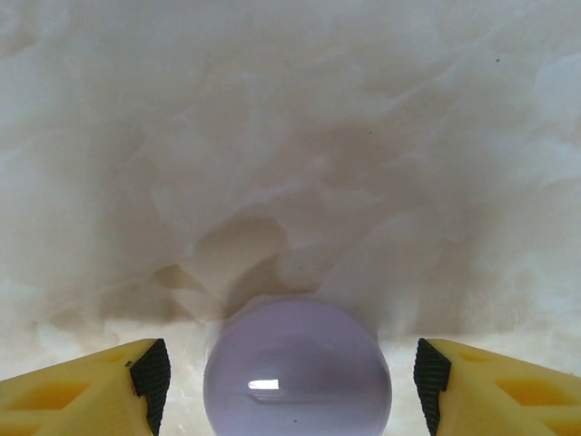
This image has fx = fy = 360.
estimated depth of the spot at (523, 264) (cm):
9.5
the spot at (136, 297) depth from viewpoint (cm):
10.3
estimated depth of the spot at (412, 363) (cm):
10.5
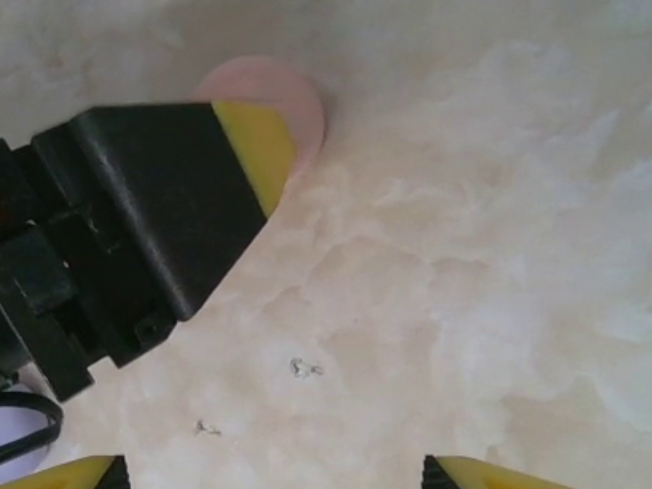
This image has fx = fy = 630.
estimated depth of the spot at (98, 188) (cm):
15.1
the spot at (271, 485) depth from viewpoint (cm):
24.5
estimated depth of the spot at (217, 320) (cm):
25.4
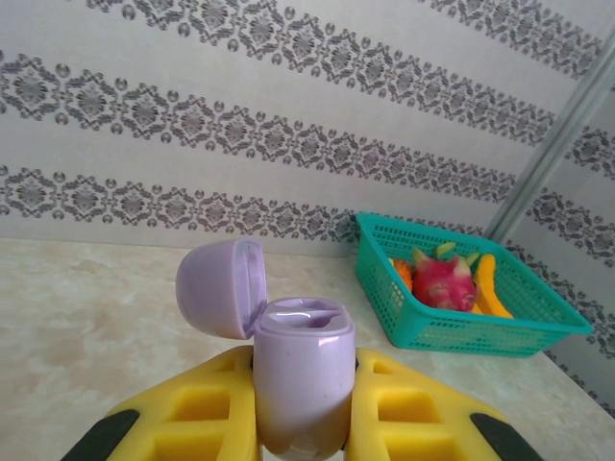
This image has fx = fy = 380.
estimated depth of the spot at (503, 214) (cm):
83.9
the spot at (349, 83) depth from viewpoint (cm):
55.1
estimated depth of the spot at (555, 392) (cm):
59.4
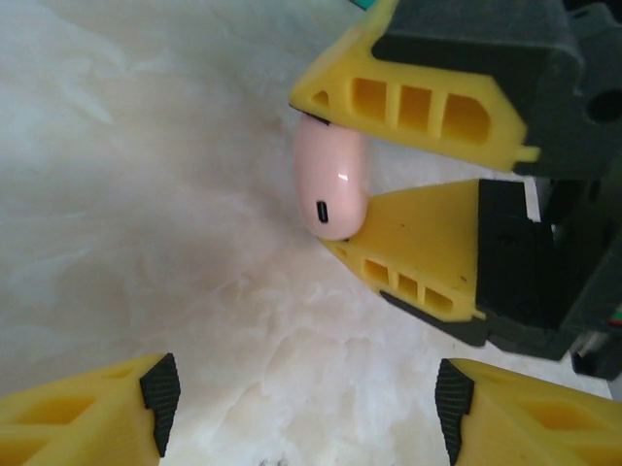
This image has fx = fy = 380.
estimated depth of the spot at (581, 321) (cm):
9.6
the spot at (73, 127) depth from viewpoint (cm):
13.1
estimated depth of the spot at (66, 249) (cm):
12.0
